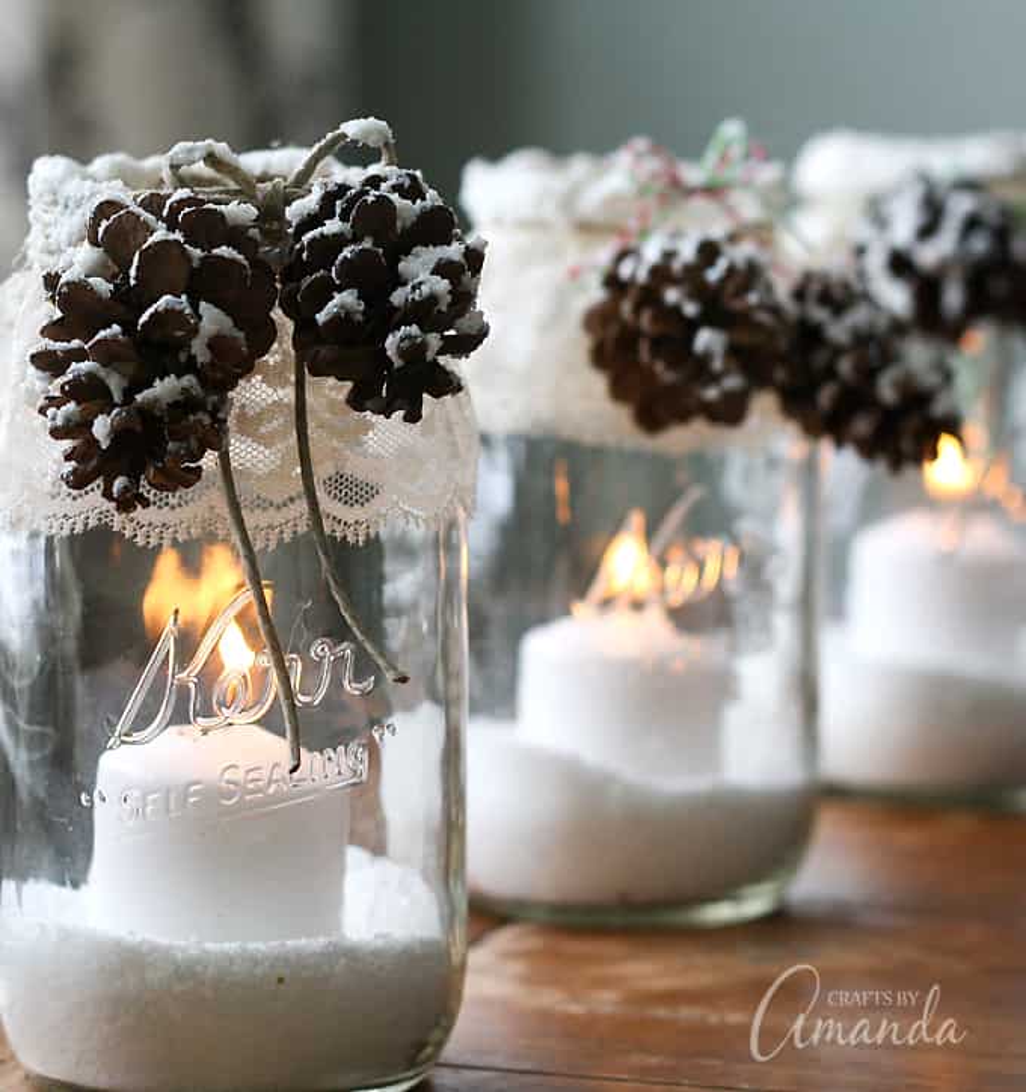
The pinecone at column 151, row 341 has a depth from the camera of 55.3 cm.
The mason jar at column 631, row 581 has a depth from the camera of 74.0 cm.
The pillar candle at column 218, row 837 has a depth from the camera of 58.4 cm.
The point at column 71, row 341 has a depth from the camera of 55.6 cm.
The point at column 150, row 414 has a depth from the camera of 55.4 cm.
